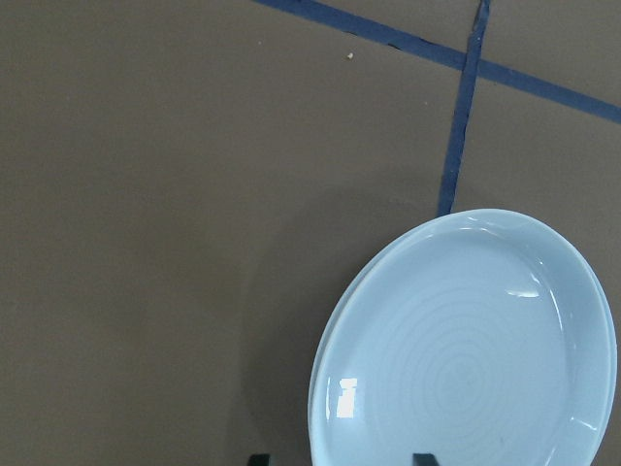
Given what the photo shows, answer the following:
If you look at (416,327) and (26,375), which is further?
(416,327)

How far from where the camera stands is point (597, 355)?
10.43 inches

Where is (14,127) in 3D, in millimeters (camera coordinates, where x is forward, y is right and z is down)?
(189, -122, -47)

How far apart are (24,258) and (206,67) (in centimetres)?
11.5

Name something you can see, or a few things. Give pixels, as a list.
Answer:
- pale blue plate (325, 373)

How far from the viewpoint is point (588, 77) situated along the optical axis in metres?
0.27

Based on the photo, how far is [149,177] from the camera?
0.20m

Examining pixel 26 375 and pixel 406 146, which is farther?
pixel 406 146

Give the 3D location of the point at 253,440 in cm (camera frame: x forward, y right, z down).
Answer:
(22.4, -2.7, 9.7)

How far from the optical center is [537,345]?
0.27m

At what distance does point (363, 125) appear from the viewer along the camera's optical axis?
23.2cm

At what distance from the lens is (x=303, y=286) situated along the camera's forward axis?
22.7 centimetres

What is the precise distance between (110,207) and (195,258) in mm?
43

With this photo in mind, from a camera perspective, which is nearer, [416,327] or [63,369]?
[63,369]

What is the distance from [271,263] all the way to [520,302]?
14.5 cm

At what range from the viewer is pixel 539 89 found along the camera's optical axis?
0.857ft

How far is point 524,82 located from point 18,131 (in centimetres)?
25.5

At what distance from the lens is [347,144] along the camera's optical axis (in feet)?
0.76
